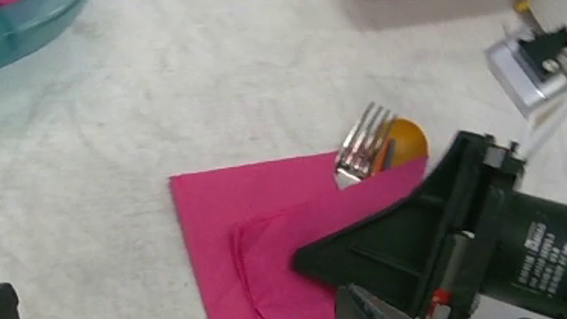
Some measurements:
Q: Advance the TCP 290 mm along its approach direction: would it remain short of the fork near 361,149? (yes/no)
A: no
Q: How far to the side of the end effector does the fork near 361,149 lie?
A: right 116 mm
